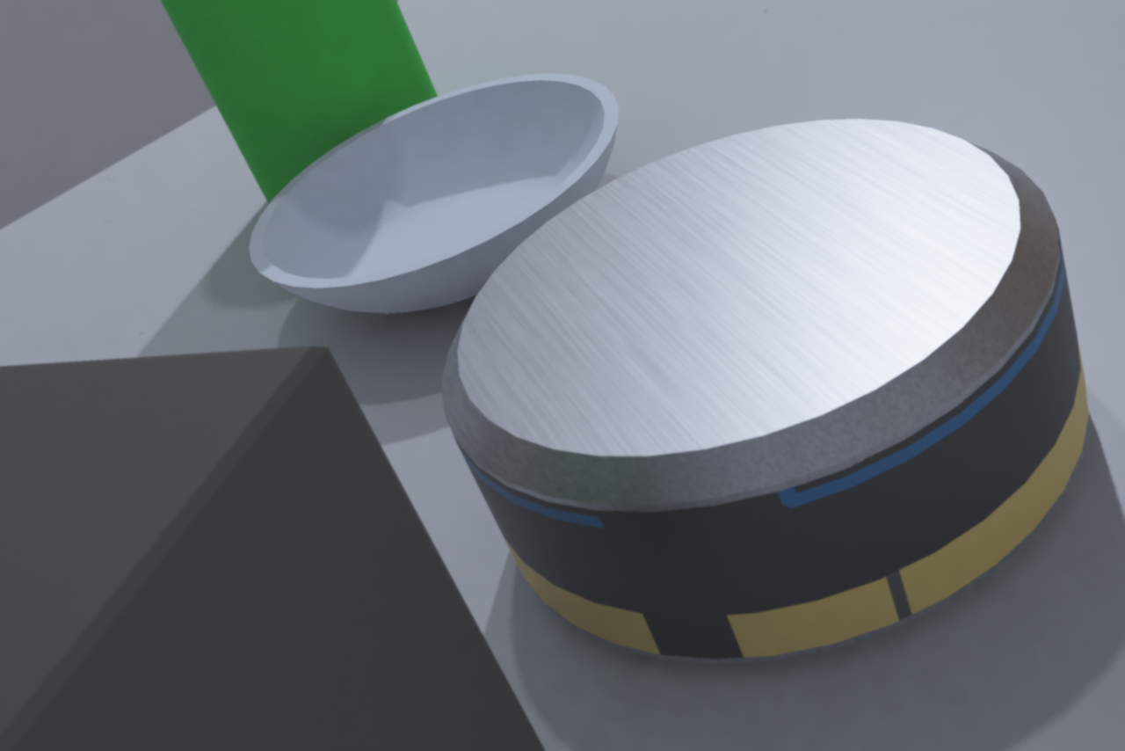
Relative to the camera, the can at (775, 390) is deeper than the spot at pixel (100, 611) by 6.8cm.
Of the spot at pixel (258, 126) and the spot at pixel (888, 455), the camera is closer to the spot at pixel (888, 455).
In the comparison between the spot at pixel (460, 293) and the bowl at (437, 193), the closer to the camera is the spot at pixel (460, 293).
